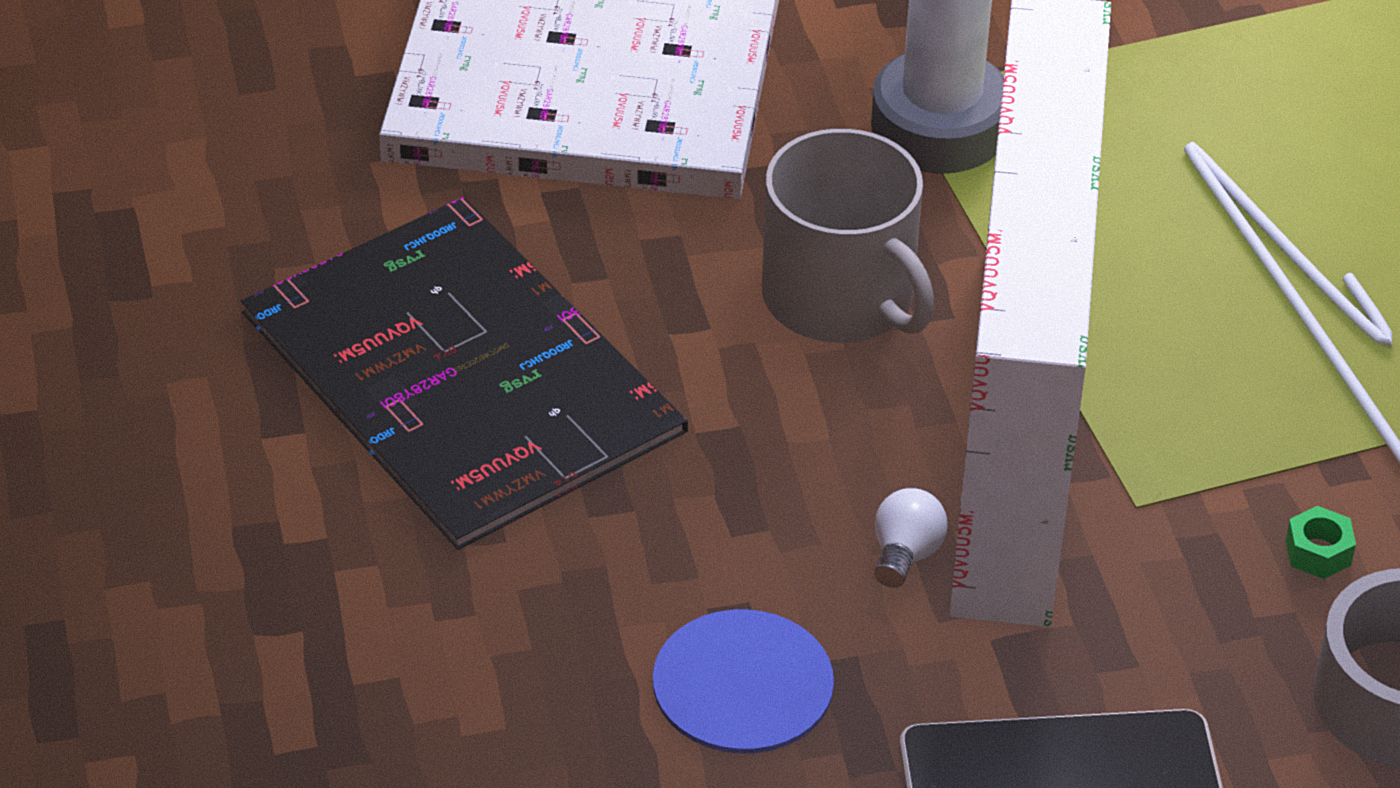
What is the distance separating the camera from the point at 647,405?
1955 mm

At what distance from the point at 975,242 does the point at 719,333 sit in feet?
0.544

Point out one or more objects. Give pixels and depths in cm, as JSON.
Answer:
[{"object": "coaster", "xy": [743, 681], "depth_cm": 182.7}, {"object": "mug", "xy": [844, 265], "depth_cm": 196.3}]

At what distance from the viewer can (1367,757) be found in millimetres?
1804

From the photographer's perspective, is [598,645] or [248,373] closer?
[598,645]

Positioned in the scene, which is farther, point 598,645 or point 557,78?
point 557,78

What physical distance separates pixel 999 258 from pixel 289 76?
0.561 m

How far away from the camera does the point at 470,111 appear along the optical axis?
210.2 cm

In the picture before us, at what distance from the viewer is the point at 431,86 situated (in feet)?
6.945

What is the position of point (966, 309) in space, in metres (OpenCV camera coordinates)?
(0.150, -0.047, 2.025)

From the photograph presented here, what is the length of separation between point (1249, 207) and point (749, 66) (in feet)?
1.002

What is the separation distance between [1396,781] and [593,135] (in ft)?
1.998

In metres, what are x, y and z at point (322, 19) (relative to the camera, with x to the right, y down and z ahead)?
(-0.230, -0.228, 2.192)

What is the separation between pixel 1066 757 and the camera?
5.877 feet

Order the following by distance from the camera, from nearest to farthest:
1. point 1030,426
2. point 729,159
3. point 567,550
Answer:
point 1030,426 < point 567,550 < point 729,159

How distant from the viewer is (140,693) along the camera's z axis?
5.971 feet

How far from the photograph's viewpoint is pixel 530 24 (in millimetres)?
2158

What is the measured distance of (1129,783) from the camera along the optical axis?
1781 mm
